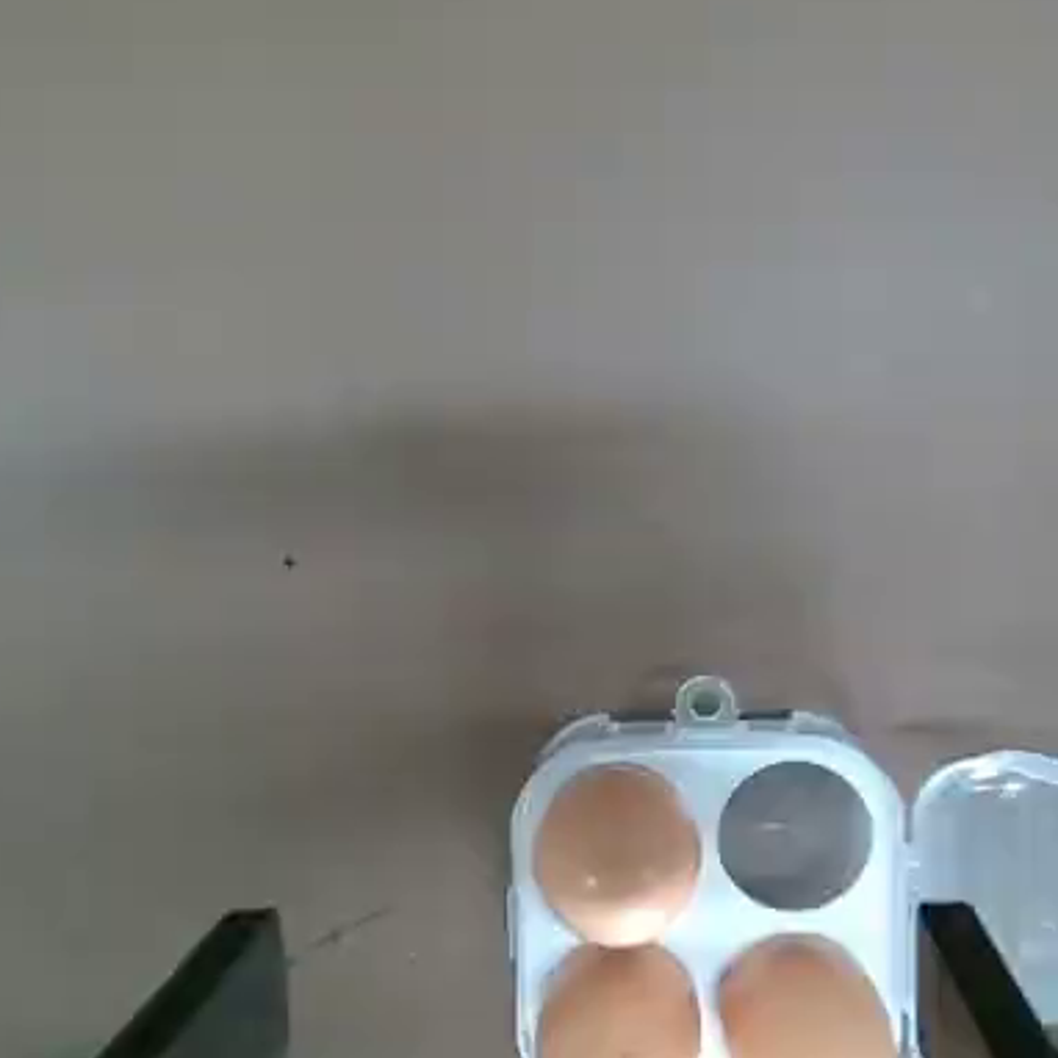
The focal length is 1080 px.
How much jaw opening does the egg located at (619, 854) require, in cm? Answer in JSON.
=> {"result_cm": 4.1}
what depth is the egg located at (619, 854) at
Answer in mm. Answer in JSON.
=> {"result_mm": 259}
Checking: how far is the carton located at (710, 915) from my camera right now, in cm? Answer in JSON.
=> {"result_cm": 28.4}
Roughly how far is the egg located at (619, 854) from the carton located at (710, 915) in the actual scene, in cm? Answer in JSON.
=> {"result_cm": 4.2}
